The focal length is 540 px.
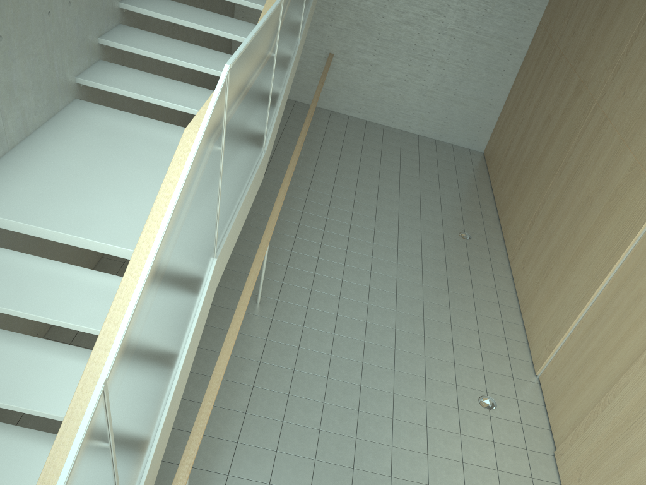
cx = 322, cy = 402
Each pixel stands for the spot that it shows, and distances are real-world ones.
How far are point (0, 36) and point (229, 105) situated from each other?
1745mm

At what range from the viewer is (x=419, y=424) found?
489 cm

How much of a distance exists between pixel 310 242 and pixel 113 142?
2.96 metres

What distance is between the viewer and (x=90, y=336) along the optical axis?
474 centimetres

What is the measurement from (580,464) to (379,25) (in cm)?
775

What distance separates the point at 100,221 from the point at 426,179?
648cm

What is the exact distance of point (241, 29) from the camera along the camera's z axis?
4.82 m

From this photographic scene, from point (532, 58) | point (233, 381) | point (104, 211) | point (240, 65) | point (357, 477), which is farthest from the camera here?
point (532, 58)

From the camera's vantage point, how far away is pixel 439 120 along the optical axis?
945cm

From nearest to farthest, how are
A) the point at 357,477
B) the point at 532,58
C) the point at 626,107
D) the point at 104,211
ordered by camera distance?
the point at 104,211, the point at 357,477, the point at 626,107, the point at 532,58

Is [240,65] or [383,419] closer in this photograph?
[240,65]

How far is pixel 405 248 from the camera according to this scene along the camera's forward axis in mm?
6913

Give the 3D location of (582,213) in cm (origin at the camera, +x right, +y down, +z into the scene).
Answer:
(267, -195, 551)

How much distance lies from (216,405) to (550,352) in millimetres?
3434

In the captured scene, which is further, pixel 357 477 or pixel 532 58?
pixel 532 58

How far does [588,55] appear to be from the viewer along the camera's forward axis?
6.23 meters

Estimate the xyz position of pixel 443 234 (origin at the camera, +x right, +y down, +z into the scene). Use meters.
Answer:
(1.66, -2.32, 7.38)

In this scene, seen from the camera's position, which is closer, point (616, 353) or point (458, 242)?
point (616, 353)

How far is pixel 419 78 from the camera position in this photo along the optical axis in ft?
29.5

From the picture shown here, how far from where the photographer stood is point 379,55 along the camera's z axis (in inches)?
347

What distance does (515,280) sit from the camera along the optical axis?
22.6ft

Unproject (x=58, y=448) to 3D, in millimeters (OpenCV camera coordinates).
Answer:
(-906, 154, 1838)

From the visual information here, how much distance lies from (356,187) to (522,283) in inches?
110
